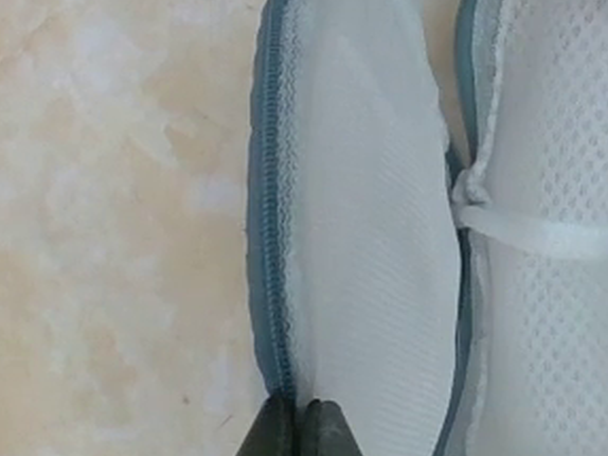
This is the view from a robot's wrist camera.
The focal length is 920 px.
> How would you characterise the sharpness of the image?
The image is somewhat soft and lacks fine detail.
> How far is the thin white strap seen at (534, 238) from the surface at (195, 401)?
roughly 0.138 meters
> Find the distance between the surface at (505, 431) and the camera.
roughly 0.243 meters
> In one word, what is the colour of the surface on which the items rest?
Beige
> Pick the nearer of the surface at (195, 401) and the surface at (299, 289).
the surface at (299, 289)
> how far behind the surface at (331, 331), depth-wise, is the thin white strap seen at (534, 238)?
roughly 0.085 meters
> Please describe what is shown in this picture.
The picture shows a dark gripper at the edge of a white fabric item with blue-grey zipper edging, beside a white mesh panel crossed by a white strap, on a beige mottled surface.
